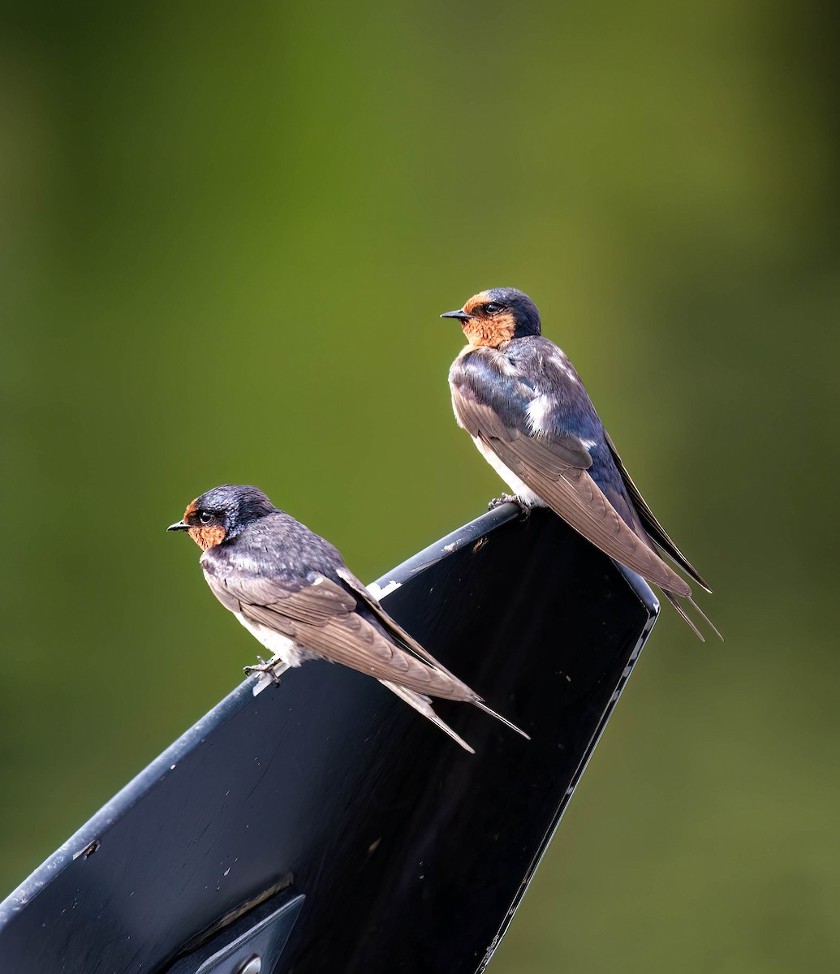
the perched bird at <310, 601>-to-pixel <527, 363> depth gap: 0.17 meters
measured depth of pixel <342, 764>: 0.47 meters
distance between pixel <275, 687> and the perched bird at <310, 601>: 0.18 meters
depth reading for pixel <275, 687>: 0.45 meters
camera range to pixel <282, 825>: 0.46 meters
